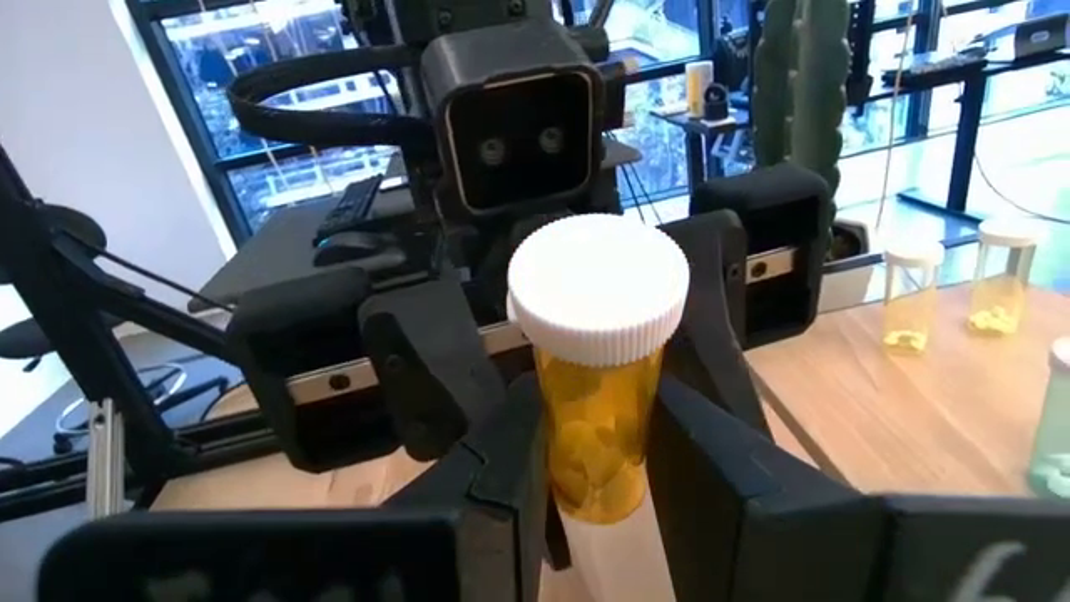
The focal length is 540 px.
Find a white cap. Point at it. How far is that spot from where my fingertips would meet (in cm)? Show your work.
Where the fingertips would meet: pixel (599, 393), depth ≈ 10.9 cm
White cap: pixel (599, 270), depth ≈ 7.9 cm
Forward = object depth − fingertip depth = 7.9 − 10.9 = -3.0 cm
Right of the fingertips ≈ -0.3 cm
Down from the fingertips ≈ -2.3 cm
Distance = √(forward² + right² + down²) = √((-3.0)² + (-0.3)² + (-2.3)²) = 3.8 cm
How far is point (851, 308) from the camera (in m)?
0.354
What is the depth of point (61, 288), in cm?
46.8
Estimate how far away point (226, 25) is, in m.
3.001
